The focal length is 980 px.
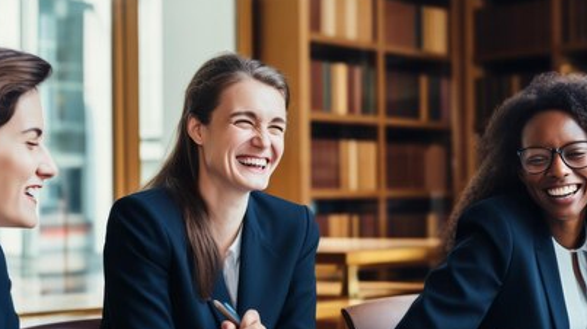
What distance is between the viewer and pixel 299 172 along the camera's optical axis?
505 centimetres

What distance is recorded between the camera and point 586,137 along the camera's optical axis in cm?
214

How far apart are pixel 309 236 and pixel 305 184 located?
288cm

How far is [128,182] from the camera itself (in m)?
4.52

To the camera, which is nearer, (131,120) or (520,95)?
(520,95)

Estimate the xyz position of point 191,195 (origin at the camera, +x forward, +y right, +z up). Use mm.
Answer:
(2118, -222, -68)

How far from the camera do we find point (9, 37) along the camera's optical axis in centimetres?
414

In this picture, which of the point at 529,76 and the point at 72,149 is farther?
the point at 529,76

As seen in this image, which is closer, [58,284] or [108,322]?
[108,322]

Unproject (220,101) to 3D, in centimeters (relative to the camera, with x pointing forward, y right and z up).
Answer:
(213, -16, 14)

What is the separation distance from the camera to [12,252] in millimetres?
4138

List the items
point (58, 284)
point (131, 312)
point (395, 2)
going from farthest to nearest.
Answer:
point (395, 2) > point (58, 284) > point (131, 312)

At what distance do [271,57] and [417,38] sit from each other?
3.43 ft

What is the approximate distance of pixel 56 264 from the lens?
430 cm

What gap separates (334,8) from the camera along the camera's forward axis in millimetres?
5253

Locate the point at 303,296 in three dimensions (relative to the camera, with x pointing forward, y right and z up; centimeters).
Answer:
(211, 2, -29)

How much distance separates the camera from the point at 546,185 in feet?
6.82

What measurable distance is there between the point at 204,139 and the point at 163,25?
8.70 ft

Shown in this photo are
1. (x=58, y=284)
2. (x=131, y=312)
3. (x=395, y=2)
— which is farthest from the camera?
(x=395, y=2)

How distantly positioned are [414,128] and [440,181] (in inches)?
14.3

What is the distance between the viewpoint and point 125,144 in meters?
4.53

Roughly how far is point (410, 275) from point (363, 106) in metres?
1.00

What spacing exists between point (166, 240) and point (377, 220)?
3626mm
